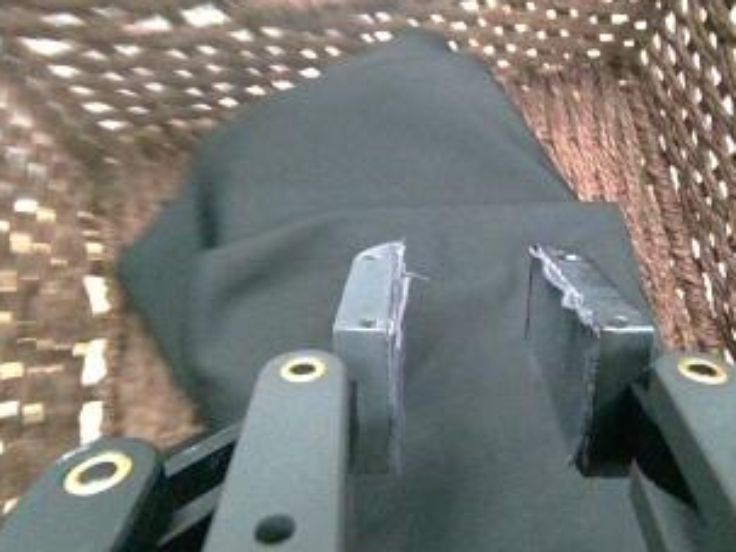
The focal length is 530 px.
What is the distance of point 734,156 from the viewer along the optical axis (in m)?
0.186

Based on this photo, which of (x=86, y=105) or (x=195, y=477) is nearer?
(x=195, y=477)

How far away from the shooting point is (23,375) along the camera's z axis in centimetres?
17.0

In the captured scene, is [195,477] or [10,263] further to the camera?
[10,263]

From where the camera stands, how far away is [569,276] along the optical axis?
91 mm

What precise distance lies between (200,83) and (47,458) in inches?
5.77

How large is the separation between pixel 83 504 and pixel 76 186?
0.188 meters

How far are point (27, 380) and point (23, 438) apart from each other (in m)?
0.017

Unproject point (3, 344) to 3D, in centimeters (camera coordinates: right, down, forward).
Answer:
(-10.6, 2.0, 16.3)

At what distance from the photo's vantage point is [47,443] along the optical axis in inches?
6.98

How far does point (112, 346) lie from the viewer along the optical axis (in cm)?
21.6

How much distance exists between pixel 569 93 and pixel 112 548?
0.259 m

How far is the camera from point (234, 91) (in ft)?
0.742

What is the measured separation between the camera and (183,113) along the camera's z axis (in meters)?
0.234

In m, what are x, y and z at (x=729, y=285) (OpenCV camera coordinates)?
(0.147, 0.004, 0.200)

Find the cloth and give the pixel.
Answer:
[385,171]

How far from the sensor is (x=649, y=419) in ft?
0.224

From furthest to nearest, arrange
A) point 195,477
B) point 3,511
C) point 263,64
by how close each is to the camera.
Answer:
point 263,64 > point 3,511 > point 195,477
